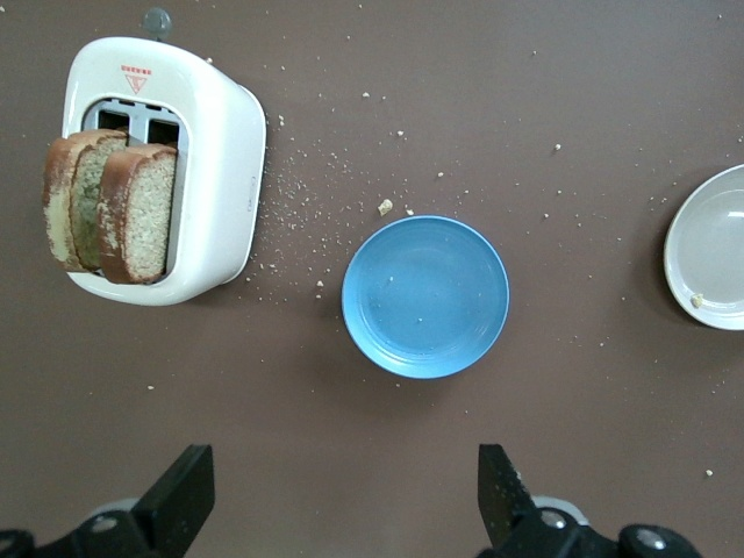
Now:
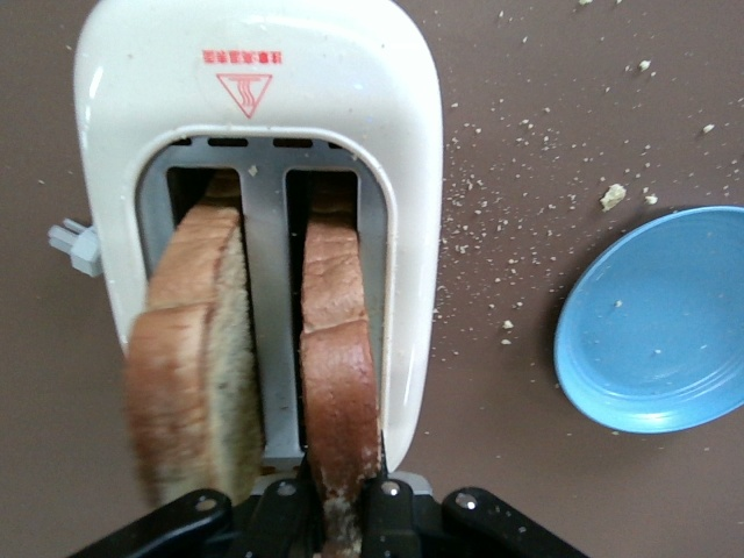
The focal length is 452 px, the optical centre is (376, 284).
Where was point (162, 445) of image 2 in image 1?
[54, 177]
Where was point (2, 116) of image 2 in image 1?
[39, 105]
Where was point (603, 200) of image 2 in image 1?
[379, 208]
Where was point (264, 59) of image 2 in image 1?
[144, 72]
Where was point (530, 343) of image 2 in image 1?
[335, 300]
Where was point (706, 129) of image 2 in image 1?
[439, 175]
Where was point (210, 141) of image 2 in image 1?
[120, 101]
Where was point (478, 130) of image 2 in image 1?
[305, 155]
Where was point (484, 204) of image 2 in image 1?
[307, 199]
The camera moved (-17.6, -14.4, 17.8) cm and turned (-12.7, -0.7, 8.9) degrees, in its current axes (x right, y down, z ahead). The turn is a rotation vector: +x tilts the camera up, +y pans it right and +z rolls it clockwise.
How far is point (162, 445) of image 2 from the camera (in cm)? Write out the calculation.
Same point in image 1: (54, 177)
Lens distortion: small
Without the rotation = (54, 177) rotated by (12.7, 0.7, -8.9) degrees = (19, 121)
Disparity in y = 121 - 445 = -324 px
Pixels from centre = 121 - 284 = -163 px
Depth = (focal length * move down - pixels from centre * move ahead) / disparity = (452 * (-14.4) - (-163) * 17.8) / (-324) = (-6508.8 - (-2901.4)) / (-324) = -3607.4 / (-324) = 11.1 cm
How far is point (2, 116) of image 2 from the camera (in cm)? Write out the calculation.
Same point in image 1: (39, 105)
Lens distortion: small
Without the rotation = (39, 105) rotated by (12.7, 0.7, -8.9) degrees = (-22, 42)
Disparity in y = 42 - 116 = -74 px
Pixels from centre = 42 - 284 = -242 px
Depth = (focal length * move down - pixels from centre * move ahead) / disparity = (452 * (-14.4) - (-242) * 17.8) / (-74) = (-6508.8 - (-4307.6)) / (-74) = -2201.2 / (-74) = 29.7 cm
